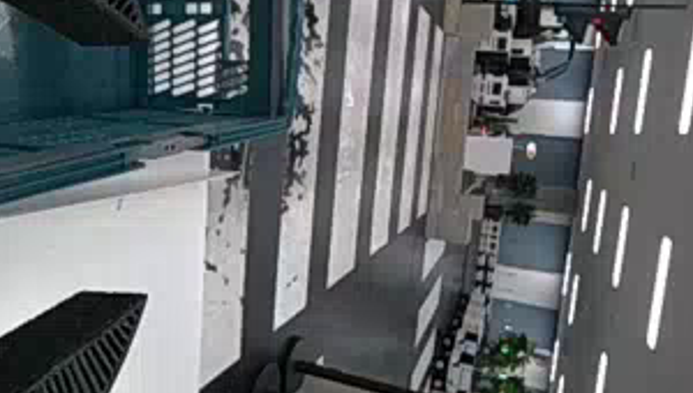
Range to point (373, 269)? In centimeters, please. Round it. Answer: 438 cm
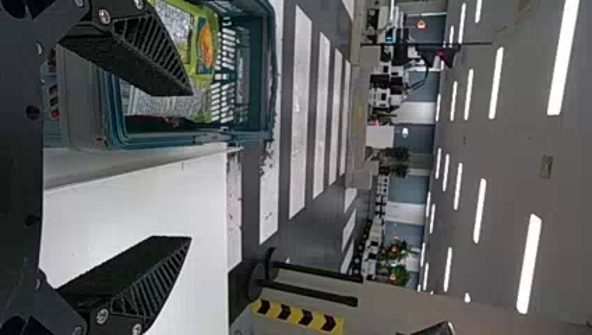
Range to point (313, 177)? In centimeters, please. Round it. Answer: 420 cm
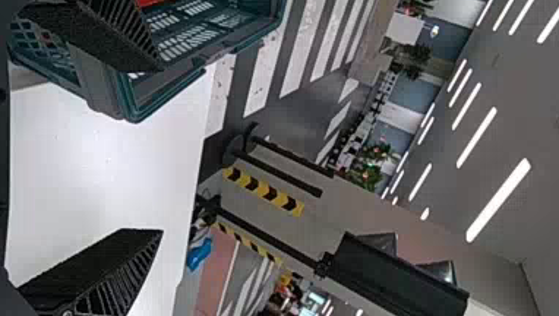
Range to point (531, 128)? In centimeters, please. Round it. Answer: 388 cm
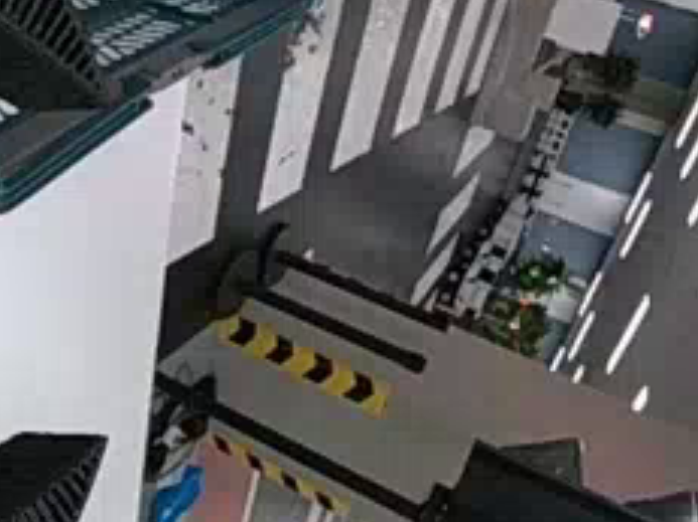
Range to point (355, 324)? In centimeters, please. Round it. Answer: 325 cm
